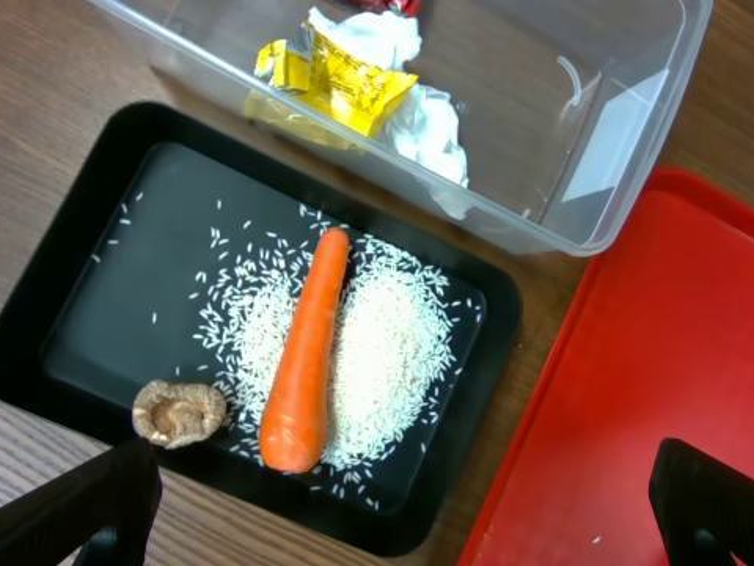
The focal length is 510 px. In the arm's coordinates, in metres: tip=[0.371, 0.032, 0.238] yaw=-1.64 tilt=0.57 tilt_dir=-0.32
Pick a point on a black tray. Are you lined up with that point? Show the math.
Black tray: pixel (79, 346)
Going straight down, the gripper lands at: (348, 369)
Offset right in the image ≈ -0.166 m
Offset up in the image ≈ 0.015 m
Image right, in the arm's axes = (cos(yaw), sin(yaw)) = (cos(-1.64), sin(-1.64)) = (-0.069, -0.998)
Image up, in the arm's axes = (-sin(yaw), cos(yaw)) = (0.998, -0.069)
Move = offset right * image right + offset up * image up = -0.166 * (-0.069, -0.998) + 0.015 * (0.998, -0.069) = (0.026, 0.165) m
Goal = tip + move = (0.371, 0.032) + (0.026, 0.165) = (0.397, 0.197) m
Distance to move = sqrt(0.026^2 + 0.165^2) = 0.167 m
Lined up (within 0.02 m)? 0.167 >= 0.02, so no
